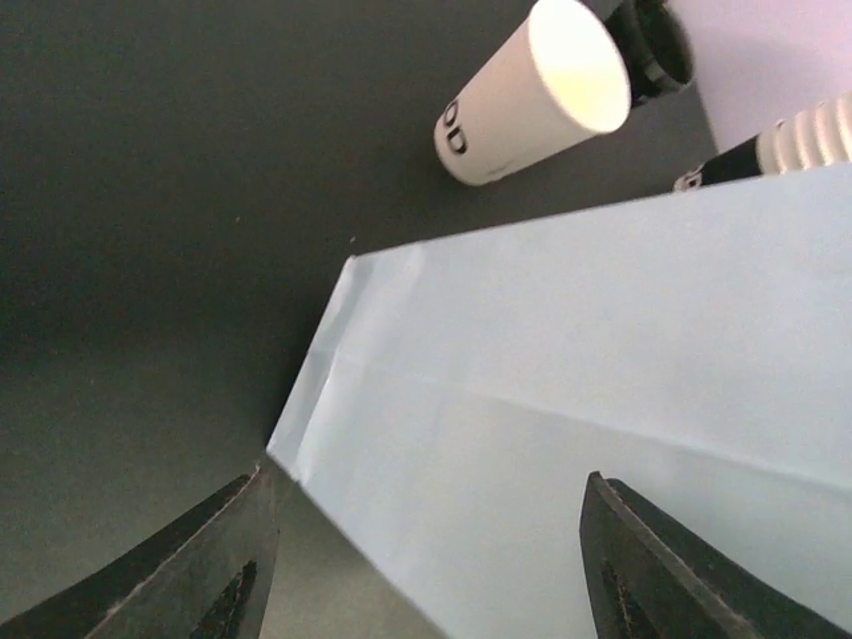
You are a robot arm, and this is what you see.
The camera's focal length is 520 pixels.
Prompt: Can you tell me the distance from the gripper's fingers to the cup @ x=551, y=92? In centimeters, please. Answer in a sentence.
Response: The cup @ x=551, y=92 lies roughly 26.0 centimeters from the fingertips.

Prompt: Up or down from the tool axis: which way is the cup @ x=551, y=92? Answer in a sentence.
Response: In the end effector's frame, pointing straight at the cup @ x=551, y=92 requires the gripper to move up.

